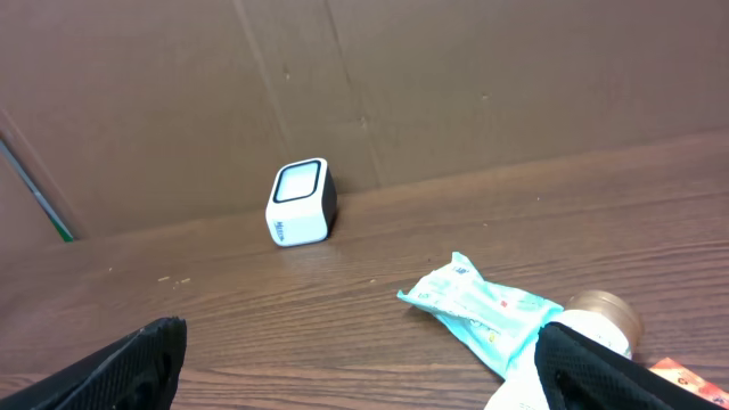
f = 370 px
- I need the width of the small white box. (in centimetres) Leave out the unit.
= 10.8
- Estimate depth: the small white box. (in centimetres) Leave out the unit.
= 53.0
